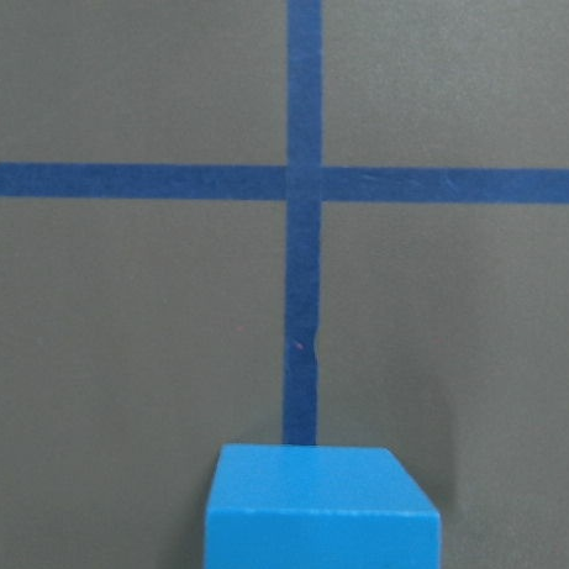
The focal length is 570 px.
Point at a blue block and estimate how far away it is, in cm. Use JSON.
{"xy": [306, 519], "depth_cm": 11.8}
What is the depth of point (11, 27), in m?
0.169
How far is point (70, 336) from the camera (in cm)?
17.0
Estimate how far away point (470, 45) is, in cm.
16.5
